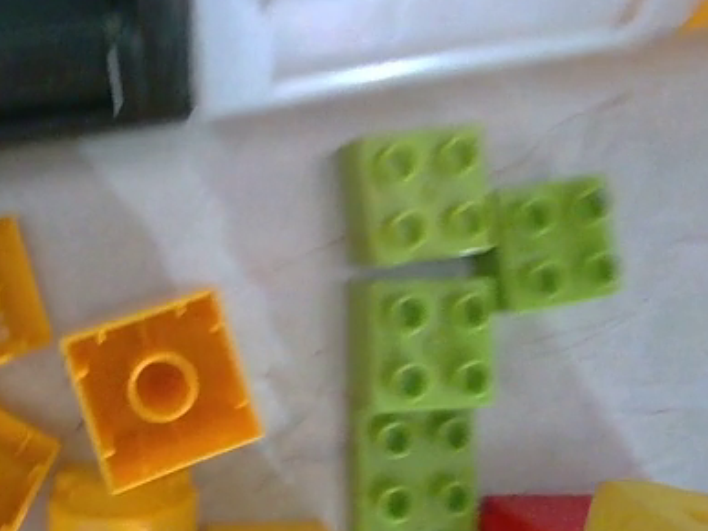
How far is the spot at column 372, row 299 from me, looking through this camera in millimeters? 174
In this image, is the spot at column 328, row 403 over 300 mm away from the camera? Nope.
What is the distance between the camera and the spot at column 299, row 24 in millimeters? 143
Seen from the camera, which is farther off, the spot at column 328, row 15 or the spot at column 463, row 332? spot at column 463, row 332
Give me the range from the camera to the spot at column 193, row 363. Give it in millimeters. 140
